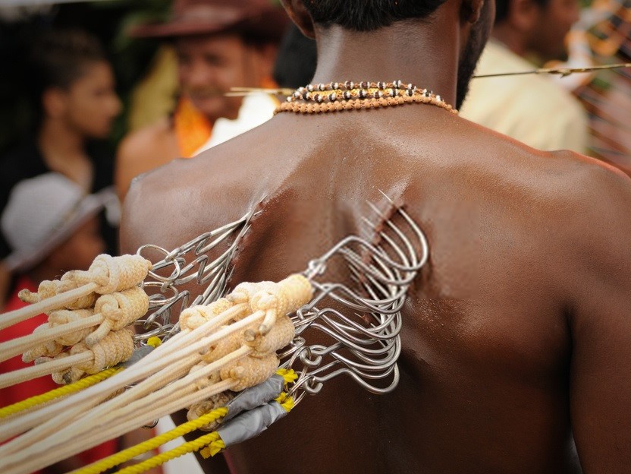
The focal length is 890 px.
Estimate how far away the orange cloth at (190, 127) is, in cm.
460.2
